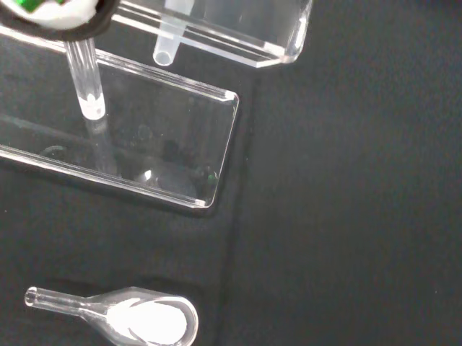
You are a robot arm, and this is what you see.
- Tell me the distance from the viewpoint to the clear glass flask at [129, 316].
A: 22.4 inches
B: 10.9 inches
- B
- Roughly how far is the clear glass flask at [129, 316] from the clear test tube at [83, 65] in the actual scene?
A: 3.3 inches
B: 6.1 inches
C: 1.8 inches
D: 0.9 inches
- B
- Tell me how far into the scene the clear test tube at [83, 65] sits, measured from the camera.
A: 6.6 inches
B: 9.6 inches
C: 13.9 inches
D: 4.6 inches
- B
